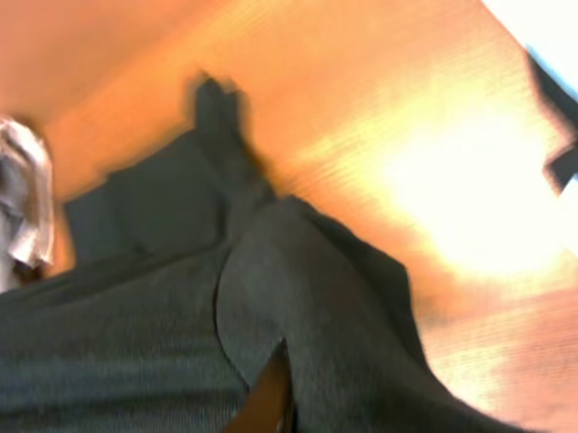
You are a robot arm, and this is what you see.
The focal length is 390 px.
From the camera's viewpoint, the farther of the spot at (74, 155) and the spot at (572, 253) is the spot at (74, 155).
The estimated distance from the spot at (74, 155) to the spot at (22, 242) is 0.154 m.
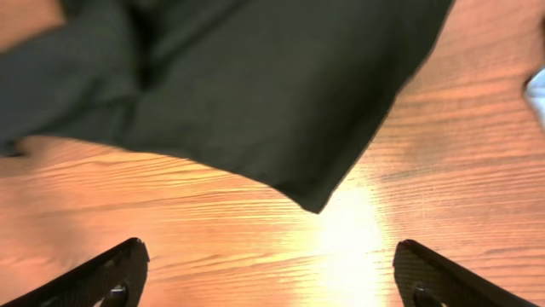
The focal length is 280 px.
From the camera's viewpoint, the farther of the spot at (497, 242) and the spot at (79, 117) is the spot at (79, 117).
The estimated distance from the spot at (334, 255) to the spot at (30, 34) is 0.444 m.
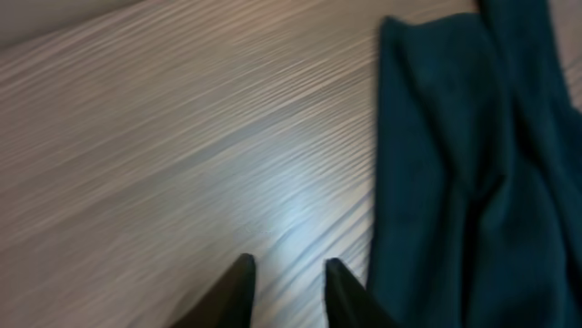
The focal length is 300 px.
From the camera's viewpoint, the farther of the spot at (536, 62) and the spot at (107, 44) is the spot at (536, 62).
The estimated distance from the spot at (435, 314) to the spot at (107, 44) is 0.358 m.
